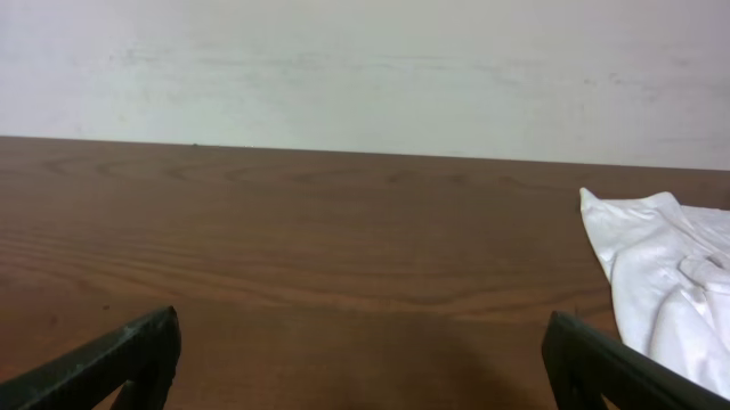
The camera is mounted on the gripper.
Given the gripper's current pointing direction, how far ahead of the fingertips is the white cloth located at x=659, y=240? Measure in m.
0.270 m along the approach axis.
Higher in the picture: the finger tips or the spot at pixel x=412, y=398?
In the picture, the finger tips appear higher than the spot at pixel x=412, y=398.
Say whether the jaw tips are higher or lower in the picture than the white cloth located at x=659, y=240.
The jaw tips are lower in the picture.
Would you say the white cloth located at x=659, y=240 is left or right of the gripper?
Hmm, right.
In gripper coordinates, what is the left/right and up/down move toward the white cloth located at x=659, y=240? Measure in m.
Move 0.317 m to the right and 0.128 m down.
